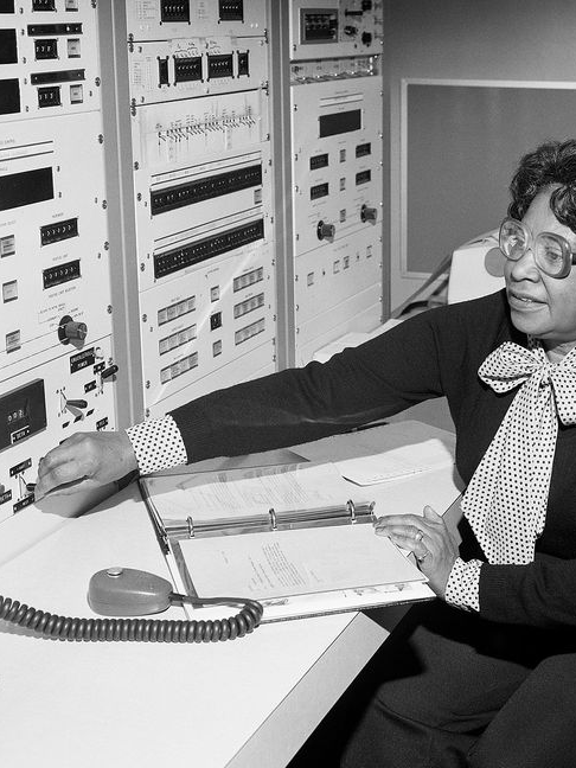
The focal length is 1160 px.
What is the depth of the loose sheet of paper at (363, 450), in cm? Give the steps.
Edges: (310, 461), (446, 431)
Physical span ≈ 23.3 cm
Apparent span = √((446 - 310)² + (461 - 431)²) = 139 px
Depth = focal length · physical span / apparent span = 1160 · 23.3 / 139 = 194.4 cm
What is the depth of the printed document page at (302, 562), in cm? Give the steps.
Edges: (187, 574), (404, 554)
Physical span ≈ 27.1 cm
Apparent span = √((404 - 187)² + (574 - 554)²) = 218 px
Depth = focal length · physical span / apparent span = 1160 · 27.1 / 218 = 144.2 cm
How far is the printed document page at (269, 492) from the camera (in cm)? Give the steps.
Edges: (152, 506), (359, 488)
Physical span ≈ 30.1 cm
Apparent span = √((359 - 152)² + (506 - 488)²) = 208 px
Depth = focal length · physical span / apparent span = 1160 · 30.1 / 208 = 167.9 cm
